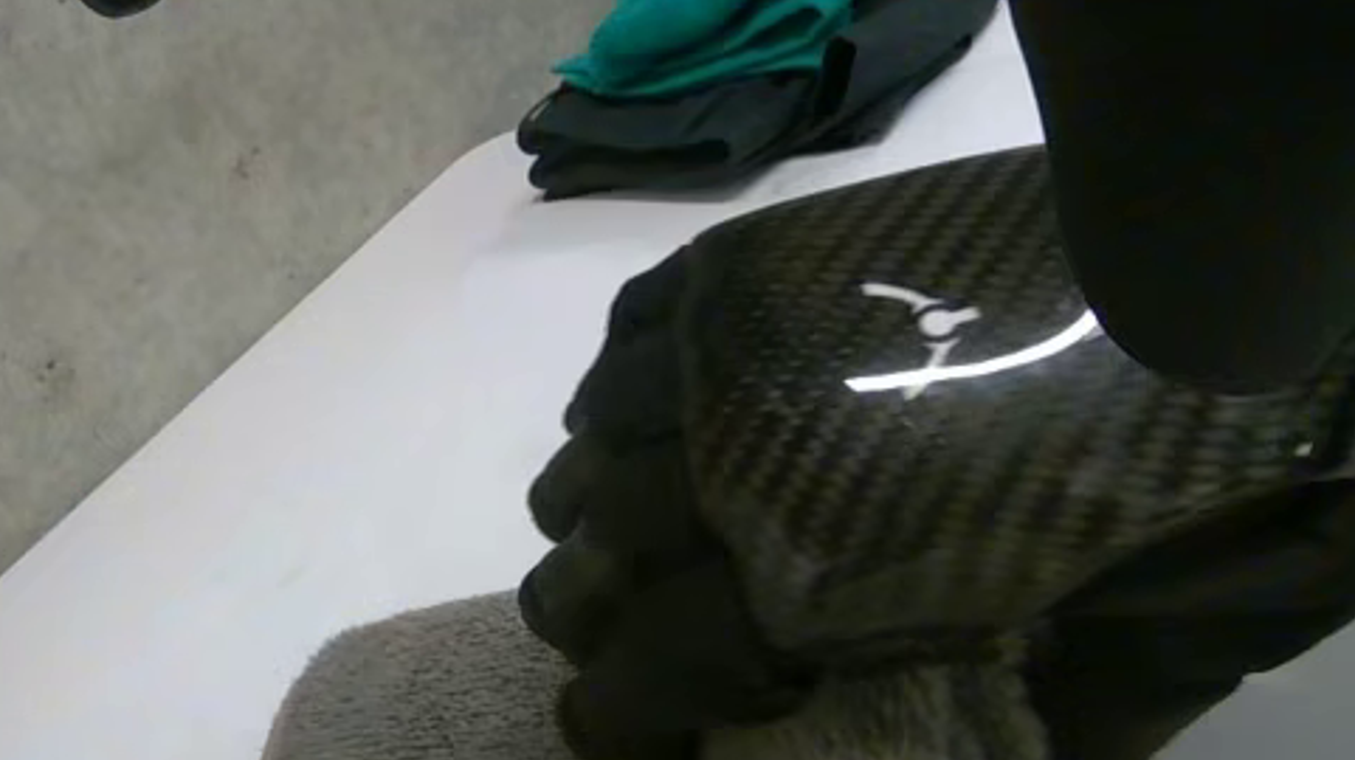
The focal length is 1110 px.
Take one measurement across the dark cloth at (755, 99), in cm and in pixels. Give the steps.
True size ≈ 29.9 cm
Edge pixels: (532, 182), (992, 13)
Size in pixels = √((992 − 532)² + (182 − 13)²) = 490 px
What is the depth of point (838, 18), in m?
0.603
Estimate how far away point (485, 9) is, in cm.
104.6
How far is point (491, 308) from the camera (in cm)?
62.8
